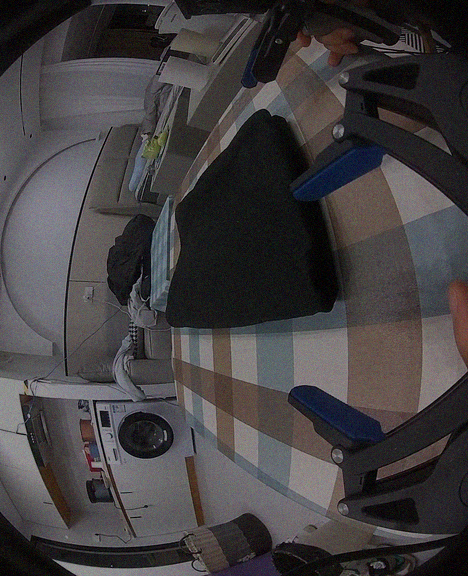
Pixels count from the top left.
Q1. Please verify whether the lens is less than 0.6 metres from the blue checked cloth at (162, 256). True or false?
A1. False

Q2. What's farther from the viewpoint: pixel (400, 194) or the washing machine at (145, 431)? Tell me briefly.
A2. The washing machine at (145, 431).

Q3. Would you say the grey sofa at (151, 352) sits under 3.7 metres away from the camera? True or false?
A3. True

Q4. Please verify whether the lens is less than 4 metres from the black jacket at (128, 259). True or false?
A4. True

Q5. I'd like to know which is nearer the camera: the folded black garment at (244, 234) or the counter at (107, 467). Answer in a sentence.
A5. The folded black garment is nearer the lens.

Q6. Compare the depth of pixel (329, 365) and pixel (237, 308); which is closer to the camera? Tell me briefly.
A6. Closer: pixel (329, 365)

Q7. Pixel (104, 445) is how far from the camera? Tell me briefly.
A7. Depth: 1.35 metres.

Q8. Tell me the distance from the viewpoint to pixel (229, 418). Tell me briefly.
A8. Depth: 0.32 metres.

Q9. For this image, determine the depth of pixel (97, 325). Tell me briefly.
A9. Maybe 2.11 metres.

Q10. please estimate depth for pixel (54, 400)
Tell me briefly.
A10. Somewhere near 1.66 metres.

